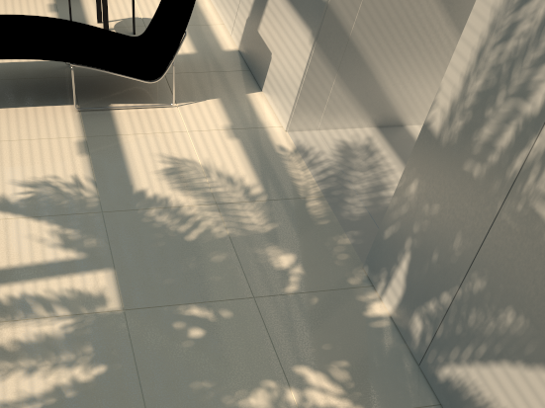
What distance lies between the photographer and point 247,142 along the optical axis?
724 cm

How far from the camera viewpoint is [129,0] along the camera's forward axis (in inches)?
385

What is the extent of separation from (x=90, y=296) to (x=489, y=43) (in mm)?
2699

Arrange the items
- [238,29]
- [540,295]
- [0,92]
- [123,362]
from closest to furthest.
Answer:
1. [540,295]
2. [123,362]
3. [0,92]
4. [238,29]

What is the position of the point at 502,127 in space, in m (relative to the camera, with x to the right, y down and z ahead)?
(1.18, -0.37, 4.63)

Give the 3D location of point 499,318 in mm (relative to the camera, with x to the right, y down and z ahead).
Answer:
(1152, 577, 4380)

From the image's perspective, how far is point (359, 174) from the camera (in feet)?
22.7

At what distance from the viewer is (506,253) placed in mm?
4416

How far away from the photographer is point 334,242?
6077 mm

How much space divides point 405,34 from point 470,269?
308 centimetres

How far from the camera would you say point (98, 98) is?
772 cm

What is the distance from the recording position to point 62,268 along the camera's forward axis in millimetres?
5571

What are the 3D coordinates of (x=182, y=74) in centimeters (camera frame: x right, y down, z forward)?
(-82, -114, 827)

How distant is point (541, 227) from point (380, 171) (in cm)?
285

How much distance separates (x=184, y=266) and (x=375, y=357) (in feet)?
4.71

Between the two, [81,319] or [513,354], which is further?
[81,319]

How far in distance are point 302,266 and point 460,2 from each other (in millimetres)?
2749

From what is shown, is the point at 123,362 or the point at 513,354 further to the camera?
the point at 123,362

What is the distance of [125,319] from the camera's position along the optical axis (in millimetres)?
5180

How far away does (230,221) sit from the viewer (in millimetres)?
6203

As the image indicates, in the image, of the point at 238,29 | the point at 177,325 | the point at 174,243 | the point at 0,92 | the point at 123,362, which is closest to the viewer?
the point at 123,362

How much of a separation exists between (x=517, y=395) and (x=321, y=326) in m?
1.45

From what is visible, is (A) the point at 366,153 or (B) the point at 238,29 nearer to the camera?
(A) the point at 366,153
